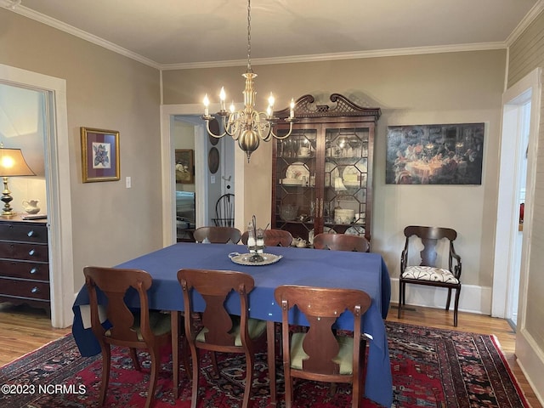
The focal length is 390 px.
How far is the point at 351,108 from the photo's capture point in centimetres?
375

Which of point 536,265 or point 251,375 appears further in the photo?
point 536,265

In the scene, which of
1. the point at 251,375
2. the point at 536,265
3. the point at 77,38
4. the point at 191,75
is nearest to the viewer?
the point at 251,375

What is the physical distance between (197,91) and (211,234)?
6.13 ft

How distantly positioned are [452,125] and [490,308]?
1.84 meters

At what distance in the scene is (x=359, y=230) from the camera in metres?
3.84

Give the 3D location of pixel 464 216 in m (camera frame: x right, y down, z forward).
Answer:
(1.91, 0.12, 3.82)

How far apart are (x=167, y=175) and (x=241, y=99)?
1.28m

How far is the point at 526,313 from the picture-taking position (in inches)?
111

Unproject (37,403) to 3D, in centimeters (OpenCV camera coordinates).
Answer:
(-140, 119, 230)

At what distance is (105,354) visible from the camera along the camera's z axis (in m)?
2.28

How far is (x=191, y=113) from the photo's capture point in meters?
4.48

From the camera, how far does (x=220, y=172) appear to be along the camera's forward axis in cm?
696

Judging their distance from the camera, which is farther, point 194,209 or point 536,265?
point 194,209

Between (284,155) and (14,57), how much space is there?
7.86ft

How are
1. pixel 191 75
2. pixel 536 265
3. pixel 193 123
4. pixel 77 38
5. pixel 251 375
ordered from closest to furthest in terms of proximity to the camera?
1. pixel 251 375
2. pixel 536 265
3. pixel 77 38
4. pixel 191 75
5. pixel 193 123

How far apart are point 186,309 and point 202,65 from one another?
3.12 meters

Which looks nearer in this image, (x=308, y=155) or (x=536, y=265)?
(x=536, y=265)

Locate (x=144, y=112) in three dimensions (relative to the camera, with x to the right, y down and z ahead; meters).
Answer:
(-1.42, -1.02, 4.30)

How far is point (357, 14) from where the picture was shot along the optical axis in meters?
2.89

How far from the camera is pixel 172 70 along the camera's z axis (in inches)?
177

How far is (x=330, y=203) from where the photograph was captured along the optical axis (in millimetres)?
3902

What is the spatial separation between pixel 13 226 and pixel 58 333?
42.5 inches
